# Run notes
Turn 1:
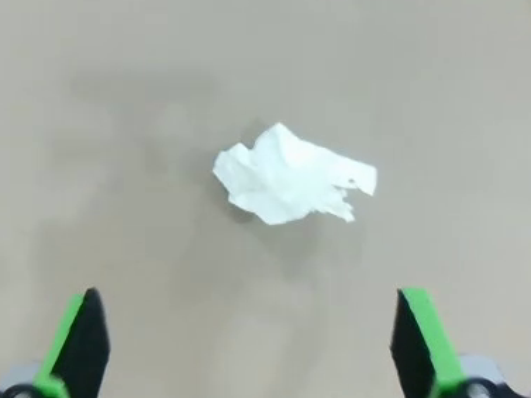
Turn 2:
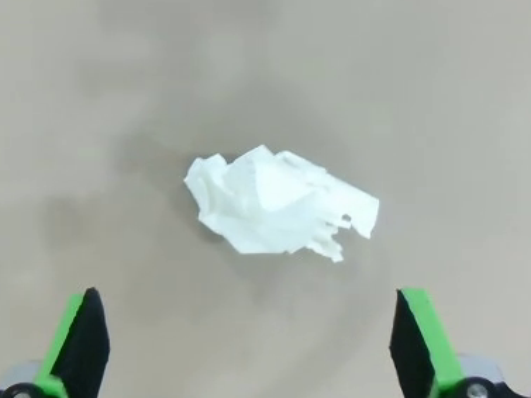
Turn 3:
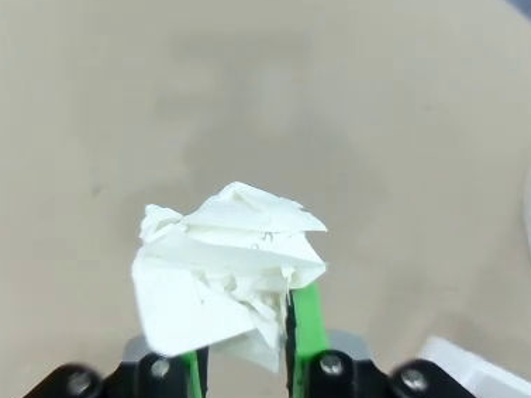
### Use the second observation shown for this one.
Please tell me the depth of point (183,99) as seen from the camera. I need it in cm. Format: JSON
{"value_cm": 23.6}

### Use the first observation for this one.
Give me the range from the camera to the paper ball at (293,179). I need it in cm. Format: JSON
{"value_cm": 26.1}

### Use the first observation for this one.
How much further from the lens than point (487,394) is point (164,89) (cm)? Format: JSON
{"value_cm": 18.9}

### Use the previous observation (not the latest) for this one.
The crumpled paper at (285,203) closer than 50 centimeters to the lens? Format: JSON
{"value": true}

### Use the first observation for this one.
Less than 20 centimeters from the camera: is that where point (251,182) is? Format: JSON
{"value": false}

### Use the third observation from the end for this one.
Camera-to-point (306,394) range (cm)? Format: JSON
{"value_cm": 31.2}

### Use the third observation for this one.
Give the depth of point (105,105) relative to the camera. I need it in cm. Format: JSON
{"value_cm": 28.8}

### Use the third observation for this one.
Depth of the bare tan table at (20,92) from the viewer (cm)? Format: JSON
{"value_cm": 28.1}

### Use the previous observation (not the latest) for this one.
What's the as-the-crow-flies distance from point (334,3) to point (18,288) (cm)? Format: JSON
{"value_cm": 21.5}

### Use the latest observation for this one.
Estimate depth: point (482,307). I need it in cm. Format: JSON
{"value_cm": 33.4}

